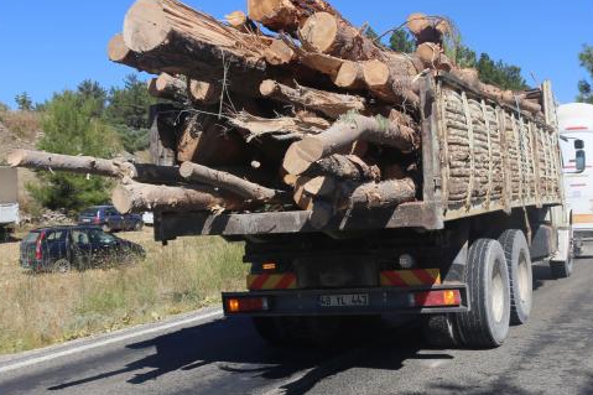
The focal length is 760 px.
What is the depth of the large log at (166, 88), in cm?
623.0
